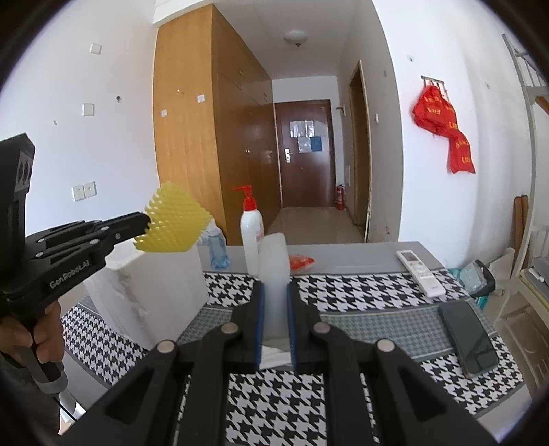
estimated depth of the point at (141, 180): 135.7 centimeters
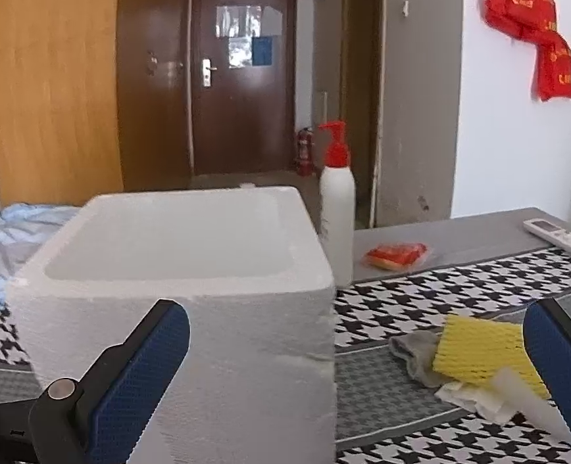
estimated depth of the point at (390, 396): 32.0 centimeters
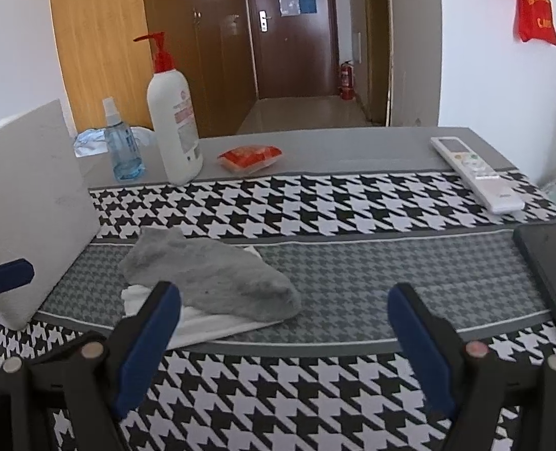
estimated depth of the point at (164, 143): 36.3 centimeters
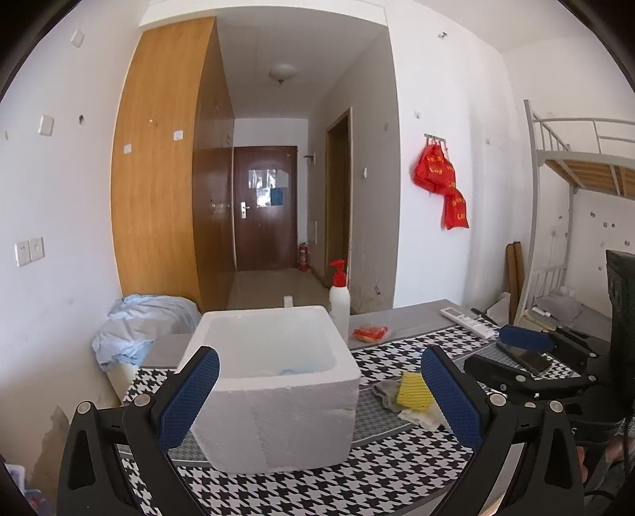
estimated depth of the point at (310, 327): 34.9 centimeters
